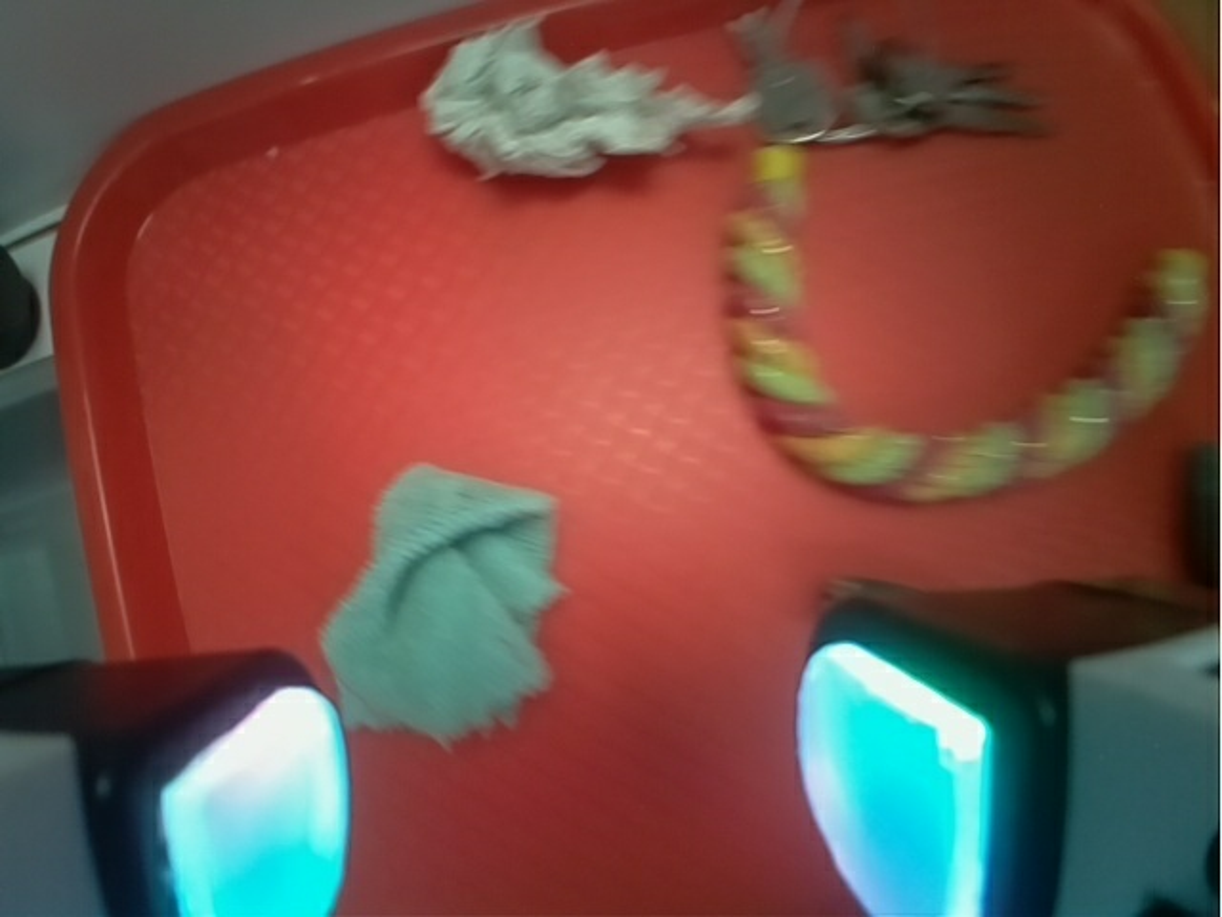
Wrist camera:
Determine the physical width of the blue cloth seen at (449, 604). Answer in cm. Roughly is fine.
Something like 5 centimetres.
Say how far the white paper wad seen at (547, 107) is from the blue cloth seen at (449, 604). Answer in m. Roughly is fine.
Estimated: 0.13 metres.
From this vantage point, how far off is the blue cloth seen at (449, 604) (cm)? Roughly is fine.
I'd say 15 centimetres.
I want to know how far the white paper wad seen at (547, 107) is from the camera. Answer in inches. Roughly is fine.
It's about 6 inches away.
